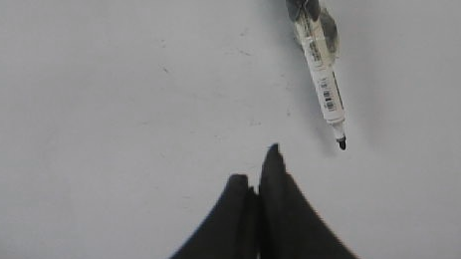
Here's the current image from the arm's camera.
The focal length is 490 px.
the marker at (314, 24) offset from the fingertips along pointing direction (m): 0.204
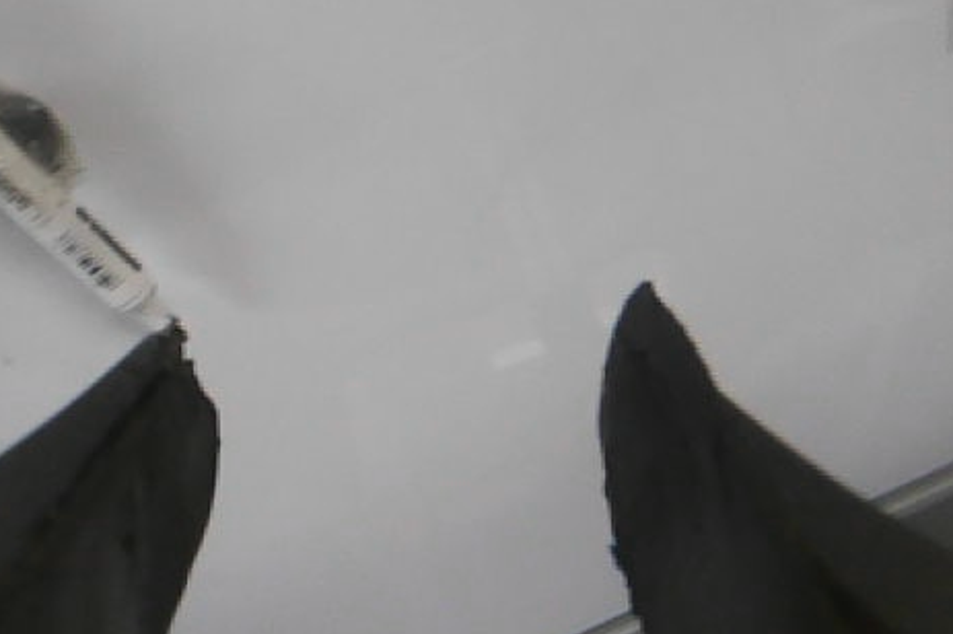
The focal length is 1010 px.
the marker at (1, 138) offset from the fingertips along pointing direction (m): 0.170
